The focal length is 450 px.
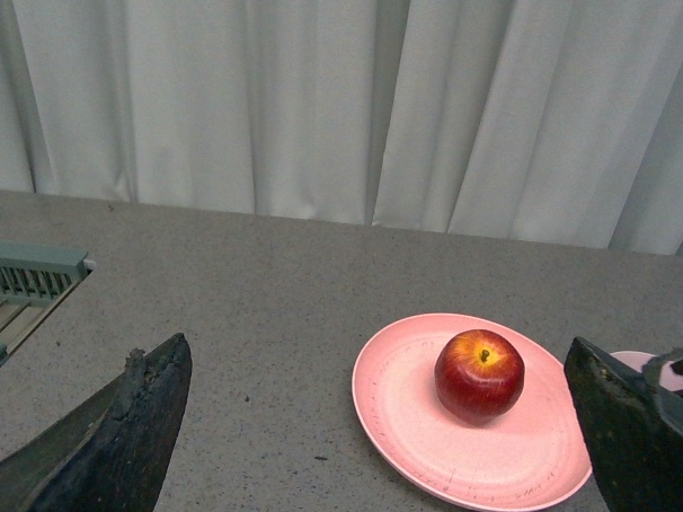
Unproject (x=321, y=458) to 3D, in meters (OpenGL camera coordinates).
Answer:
(-0.017, -0.176, -0.385)

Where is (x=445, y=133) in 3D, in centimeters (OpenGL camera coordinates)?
(15.2, 17.9, -66.6)

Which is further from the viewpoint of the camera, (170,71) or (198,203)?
(198,203)

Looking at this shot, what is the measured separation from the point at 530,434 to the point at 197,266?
1.494 feet

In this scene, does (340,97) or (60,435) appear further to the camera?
(340,97)

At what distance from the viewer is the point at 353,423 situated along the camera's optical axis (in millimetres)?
419

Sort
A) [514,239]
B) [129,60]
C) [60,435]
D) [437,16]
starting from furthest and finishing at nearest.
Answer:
[514,239] > [129,60] > [437,16] > [60,435]

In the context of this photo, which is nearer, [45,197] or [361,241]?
[361,241]

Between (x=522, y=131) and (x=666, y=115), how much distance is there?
0.21 metres

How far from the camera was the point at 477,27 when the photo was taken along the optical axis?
23.39 inches

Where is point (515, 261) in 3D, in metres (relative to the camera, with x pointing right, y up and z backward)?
(0.265, -0.008, -0.690)

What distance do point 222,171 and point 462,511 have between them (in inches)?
23.09

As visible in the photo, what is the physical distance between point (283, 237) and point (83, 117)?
0.37 m

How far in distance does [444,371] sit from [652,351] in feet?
1.03

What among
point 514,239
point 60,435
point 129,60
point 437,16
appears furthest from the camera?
point 514,239

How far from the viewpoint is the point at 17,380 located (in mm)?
437

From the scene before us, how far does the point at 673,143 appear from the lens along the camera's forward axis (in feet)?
2.18

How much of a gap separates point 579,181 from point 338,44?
1.338 ft

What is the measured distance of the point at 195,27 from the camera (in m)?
0.62

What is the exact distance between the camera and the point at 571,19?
58.1 cm

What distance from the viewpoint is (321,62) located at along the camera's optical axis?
2.049 ft

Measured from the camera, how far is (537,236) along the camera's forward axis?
2.436 ft

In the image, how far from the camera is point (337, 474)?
1.226 feet
